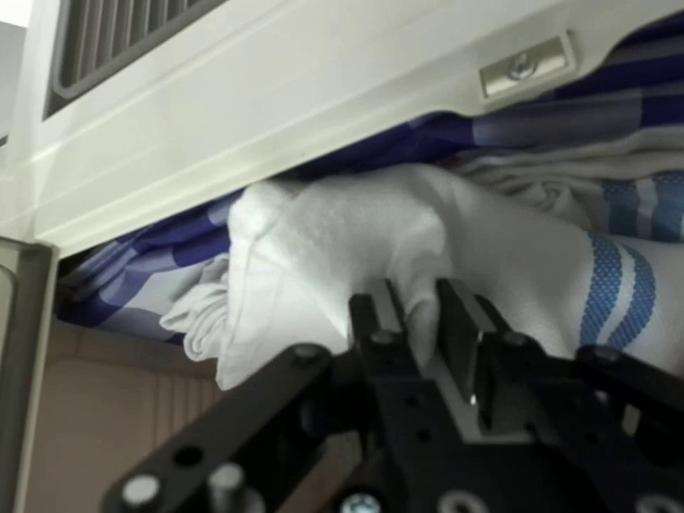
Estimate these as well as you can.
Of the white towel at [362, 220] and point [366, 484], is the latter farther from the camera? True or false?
false
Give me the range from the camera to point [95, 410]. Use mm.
264 mm or so.
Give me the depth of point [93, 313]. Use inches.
9.5 in, roughly.
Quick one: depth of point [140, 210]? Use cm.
It's roughly 18.7 cm from the lens.
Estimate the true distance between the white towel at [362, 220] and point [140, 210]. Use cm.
About 8.4 cm apart.
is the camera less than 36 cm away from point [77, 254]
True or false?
true
